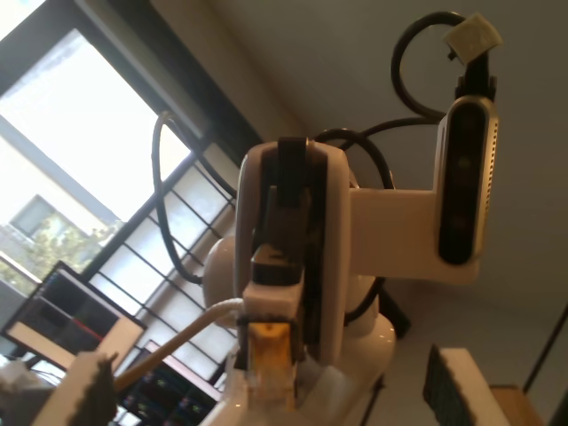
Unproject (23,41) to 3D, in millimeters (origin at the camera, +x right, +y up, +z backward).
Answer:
(-1226, 823, -2558)

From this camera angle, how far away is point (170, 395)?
230.8 cm

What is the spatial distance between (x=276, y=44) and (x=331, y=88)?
1.059 feet

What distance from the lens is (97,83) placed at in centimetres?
271.3

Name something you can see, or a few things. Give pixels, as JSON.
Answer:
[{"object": "plug", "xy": [270, 356]}]

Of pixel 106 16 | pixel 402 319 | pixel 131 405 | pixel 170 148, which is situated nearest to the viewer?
pixel 131 405

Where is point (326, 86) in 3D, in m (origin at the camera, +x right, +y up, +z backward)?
(0.194, 0.617, -2.565)

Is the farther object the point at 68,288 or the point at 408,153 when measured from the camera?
the point at 408,153

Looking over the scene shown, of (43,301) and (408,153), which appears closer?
(43,301)

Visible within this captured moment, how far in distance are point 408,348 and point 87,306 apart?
97.94 inches

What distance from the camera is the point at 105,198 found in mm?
2737

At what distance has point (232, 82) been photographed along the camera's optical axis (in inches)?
104.27

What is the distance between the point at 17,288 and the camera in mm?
2529

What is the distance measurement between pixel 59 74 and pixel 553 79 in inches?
84.69

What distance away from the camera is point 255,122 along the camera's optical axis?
8.945 ft

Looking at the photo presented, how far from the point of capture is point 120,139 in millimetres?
2783

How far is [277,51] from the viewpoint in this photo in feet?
8.347

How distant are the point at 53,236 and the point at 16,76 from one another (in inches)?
29.95
